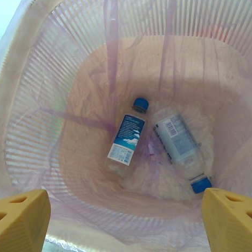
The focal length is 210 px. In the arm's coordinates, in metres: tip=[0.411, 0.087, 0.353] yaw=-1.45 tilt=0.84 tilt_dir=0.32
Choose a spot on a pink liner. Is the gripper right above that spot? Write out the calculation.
Pink liner: at (232, 128)
Spot straight below the gripper: (162, 200)
Offset right in the image ≈ 0.110 m
Offset up in the image ≈ 0.098 m
Image right, in the arm's axes = (cos(yaw), sin(yaw)) = (cos(-1.45), sin(-1.45)) = (0.121, -0.993)
Image up, in the arm's axes = (-sin(yaw), cos(yaw)) = (0.993, 0.121)
Move = offset right × image right + offset up × image up = 0.110 × (0.121, -0.993) + 0.098 × (0.993, 0.121) = (0.111, -0.097) m
Goal = tip + move = (0.411, 0.087) + (0.111, -0.097) = (0.522, -0.010) m
Length of the move = √(0.111² + (-0.097)²) = 0.147 m
Lined up (within 0.02 m)? 0.147 ≥ 0.02, so no
